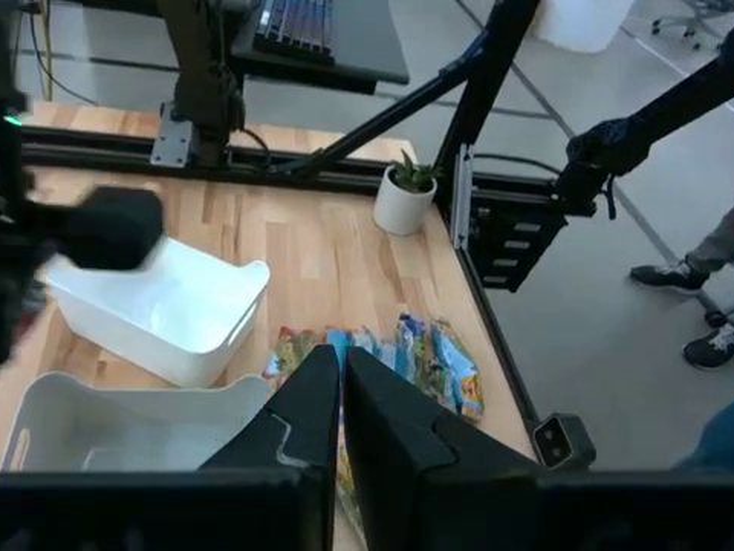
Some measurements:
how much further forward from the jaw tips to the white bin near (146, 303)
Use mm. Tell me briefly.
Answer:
Close to 357mm.
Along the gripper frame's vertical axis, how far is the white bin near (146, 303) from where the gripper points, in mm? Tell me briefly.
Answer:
It's 135mm down in the gripper's frame.
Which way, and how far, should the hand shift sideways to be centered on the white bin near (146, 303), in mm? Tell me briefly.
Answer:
159mm to the left, more or less.
